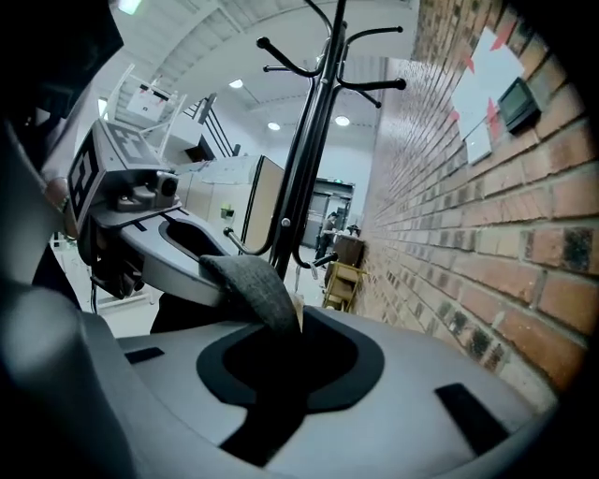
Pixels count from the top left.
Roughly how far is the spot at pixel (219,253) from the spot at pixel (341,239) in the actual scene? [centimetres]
186.8 centimetres

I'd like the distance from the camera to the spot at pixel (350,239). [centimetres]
185.1 centimetres

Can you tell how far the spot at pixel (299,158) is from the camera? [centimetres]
17.7 centimetres

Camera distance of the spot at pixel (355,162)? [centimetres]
415.0 centimetres

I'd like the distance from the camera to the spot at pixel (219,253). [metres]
0.137 metres

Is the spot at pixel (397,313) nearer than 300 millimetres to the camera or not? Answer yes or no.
no

